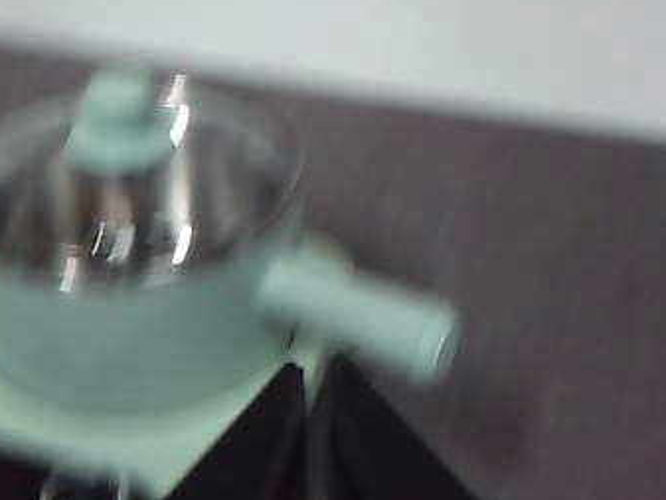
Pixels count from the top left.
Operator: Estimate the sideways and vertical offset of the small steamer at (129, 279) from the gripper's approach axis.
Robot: left 2.8in, then down 3.5in
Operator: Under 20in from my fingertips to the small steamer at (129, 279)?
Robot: yes
